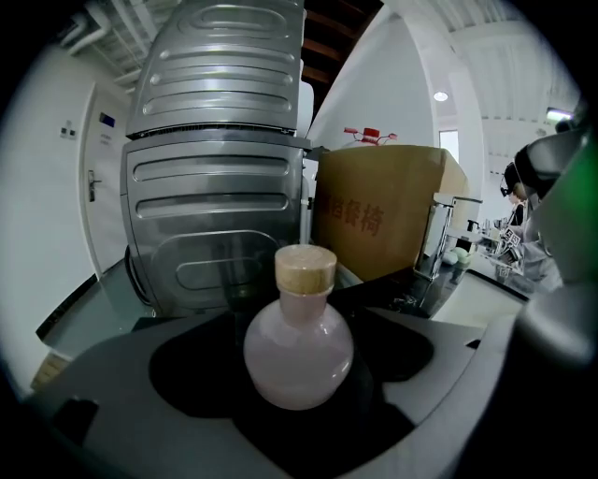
Tell me the distance from the viewpoint to the spot at pixel (238, 181). (in centimeters) Round it. Return JSON. -> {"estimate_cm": 32}
What's the camera depth reading for the ribbed metal appliance seen at (220, 186)? (in centimeters) Round it. Return JSON. -> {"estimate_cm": 30}
How far into the scene is the cardboard box seen at (379, 220), counting from the camera? (in centimeters) Round it. Return JSON. -> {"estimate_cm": 37}
Distance of the spot at pixel (406, 250) from the lens? (in centimeters) Round it. Return JSON. -> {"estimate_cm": 30}
